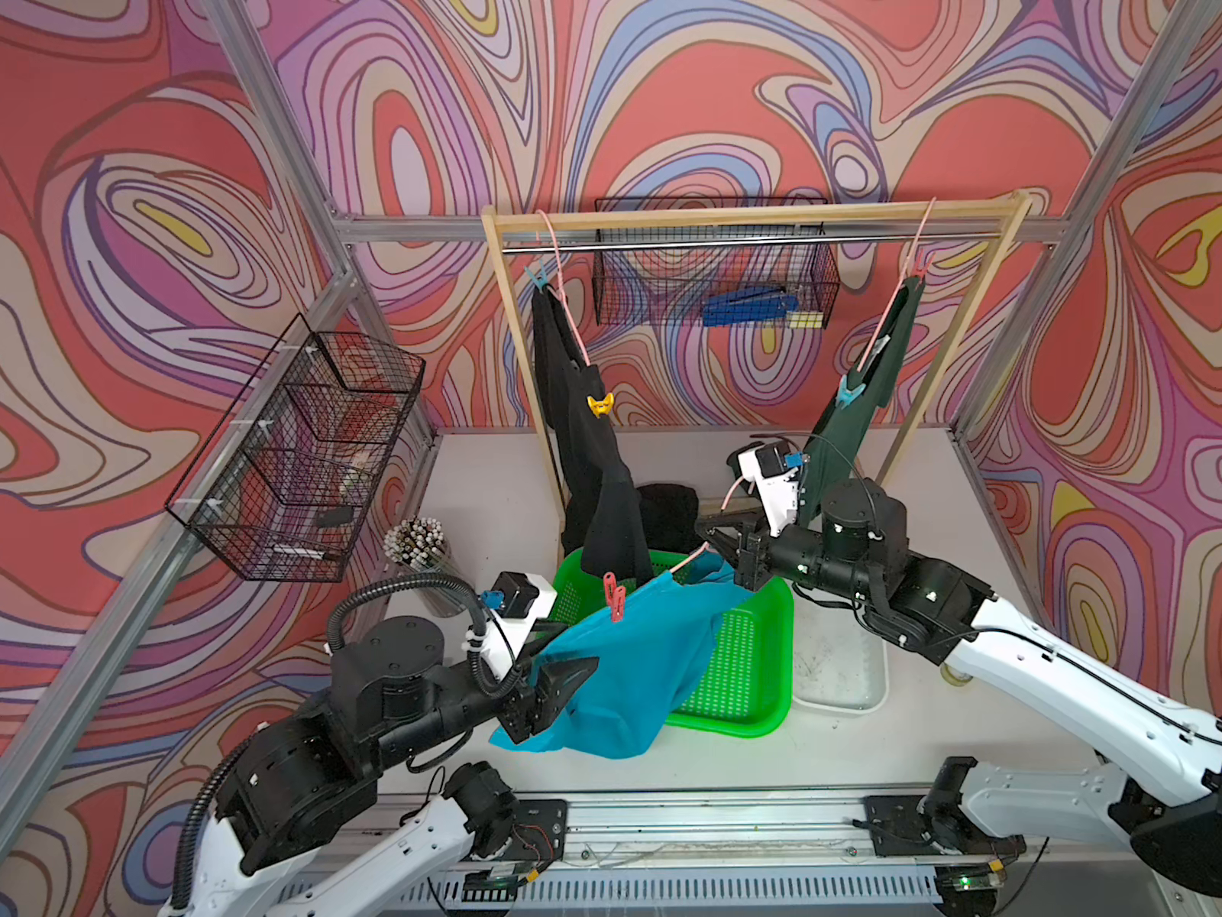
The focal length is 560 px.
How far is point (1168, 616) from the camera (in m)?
0.748
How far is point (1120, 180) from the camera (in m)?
0.839
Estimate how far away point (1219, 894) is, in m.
0.418
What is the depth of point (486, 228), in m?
0.604
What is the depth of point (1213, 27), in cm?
69.6
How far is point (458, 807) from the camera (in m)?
0.641
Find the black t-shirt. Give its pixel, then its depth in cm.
(609, 523), 68.1 cm
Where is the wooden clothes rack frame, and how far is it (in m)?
(496, 221), 0.606 m
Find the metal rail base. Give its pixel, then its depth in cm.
(669, 855), 74.3 cm
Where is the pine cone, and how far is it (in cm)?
(396, 541), 82.3 cm
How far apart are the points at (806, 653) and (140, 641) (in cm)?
83.7
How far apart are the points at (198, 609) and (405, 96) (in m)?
0.730
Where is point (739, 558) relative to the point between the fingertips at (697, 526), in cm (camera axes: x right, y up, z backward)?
4.3, -3.2, 4.5
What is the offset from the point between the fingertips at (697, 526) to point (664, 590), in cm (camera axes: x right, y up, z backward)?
-3.8, -7.2, 1.2
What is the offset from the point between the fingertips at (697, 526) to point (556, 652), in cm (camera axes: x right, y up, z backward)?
-14.7, -12.1, 8.5
